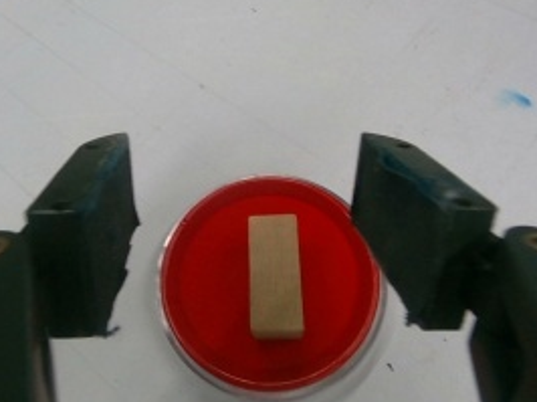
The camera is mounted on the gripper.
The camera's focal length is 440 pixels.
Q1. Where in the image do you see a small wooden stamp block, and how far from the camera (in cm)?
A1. (275, 275), 13 cm

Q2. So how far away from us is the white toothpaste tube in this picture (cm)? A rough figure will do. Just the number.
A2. white toothpaste tube not visible

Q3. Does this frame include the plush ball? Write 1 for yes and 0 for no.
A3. 0

